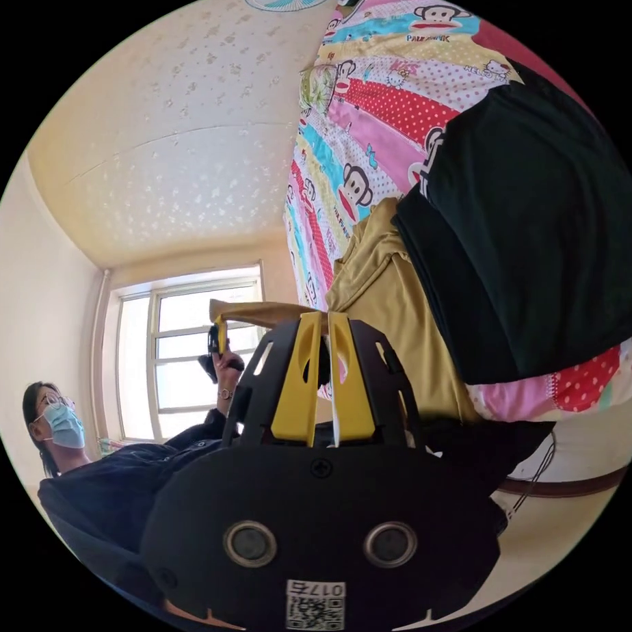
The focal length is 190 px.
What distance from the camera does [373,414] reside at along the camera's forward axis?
6.3 cm

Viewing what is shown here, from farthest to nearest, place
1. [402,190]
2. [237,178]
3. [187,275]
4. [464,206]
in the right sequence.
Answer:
1. [187,275]
2. [237,178]
3. [402,190]
4. [464,206]

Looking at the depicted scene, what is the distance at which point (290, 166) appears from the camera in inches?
43.80

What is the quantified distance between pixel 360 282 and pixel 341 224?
9.15 inches

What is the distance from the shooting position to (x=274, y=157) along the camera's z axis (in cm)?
101.9

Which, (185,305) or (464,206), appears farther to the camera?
(185,305)

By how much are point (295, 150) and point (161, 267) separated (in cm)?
163.8

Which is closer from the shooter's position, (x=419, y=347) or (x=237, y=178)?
(x=419, y=347)

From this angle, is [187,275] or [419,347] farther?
[187,275]

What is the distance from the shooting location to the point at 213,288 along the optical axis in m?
1.815

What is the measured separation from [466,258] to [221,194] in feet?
5.292

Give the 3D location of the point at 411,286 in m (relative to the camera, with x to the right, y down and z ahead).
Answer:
(0.171, -0.054, 0.317)

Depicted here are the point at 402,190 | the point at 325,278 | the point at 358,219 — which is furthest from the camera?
the point at 325,278

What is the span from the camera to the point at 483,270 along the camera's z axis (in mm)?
146

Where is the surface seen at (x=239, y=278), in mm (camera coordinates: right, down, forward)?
(-788, -386, 1878)

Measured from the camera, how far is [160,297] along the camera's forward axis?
5.394 ft

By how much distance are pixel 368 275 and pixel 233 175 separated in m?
1.308

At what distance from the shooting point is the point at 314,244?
34.44 inches

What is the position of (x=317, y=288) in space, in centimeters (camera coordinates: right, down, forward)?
(0.7, -12.8, 90.5)

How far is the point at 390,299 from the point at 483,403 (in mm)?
264

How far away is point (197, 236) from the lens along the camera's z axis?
1.538 m

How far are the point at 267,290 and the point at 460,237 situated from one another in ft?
5.439

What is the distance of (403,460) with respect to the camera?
4.3 centimetres
